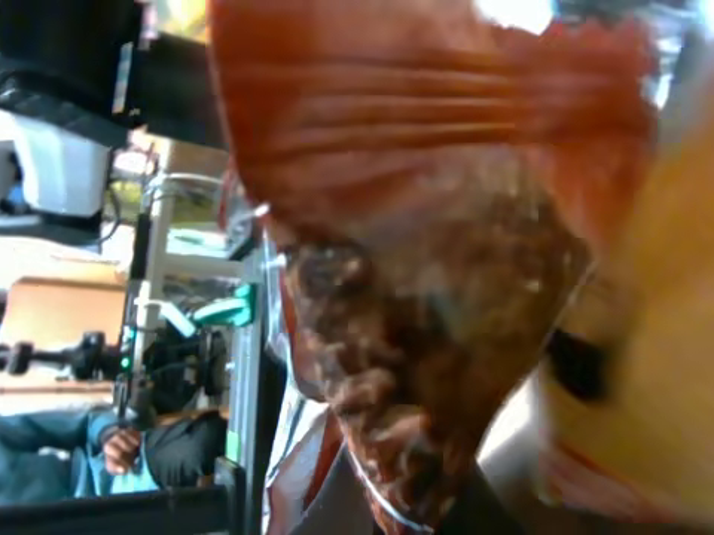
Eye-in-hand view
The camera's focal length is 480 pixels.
Operator: What distance is the point at (145,253) from the camera at? Answer in a sentence.
Robot: From the look of it, the point at (145,253) is 1364 mm from the camera.
Operator: What distance is the point at (104,422) from the camera at? Answer in a sentence.
Robot: From the look of it, the point at (104,422) is 1073 mm from the camera.
Operator: What distance is the point at (95,312) from the camera at? Answer in a sentence.
Robot: From the look of it, the point at (95,312) is 3247 mm from the camera.
